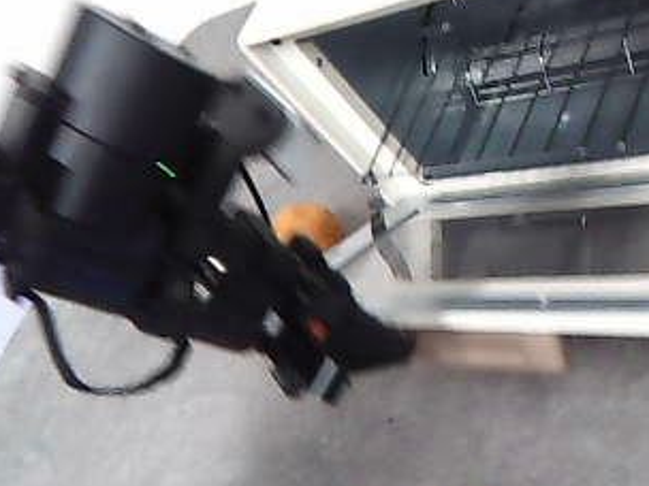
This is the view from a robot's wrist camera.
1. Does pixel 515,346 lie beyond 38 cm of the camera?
Yep.
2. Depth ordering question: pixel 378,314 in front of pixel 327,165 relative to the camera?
Yep.
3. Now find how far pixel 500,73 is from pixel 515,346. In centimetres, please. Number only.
20.0
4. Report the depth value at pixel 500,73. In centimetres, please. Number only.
65.8
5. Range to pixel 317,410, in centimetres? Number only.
66.1
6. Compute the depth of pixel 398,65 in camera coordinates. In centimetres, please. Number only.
64.2
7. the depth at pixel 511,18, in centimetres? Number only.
64.1
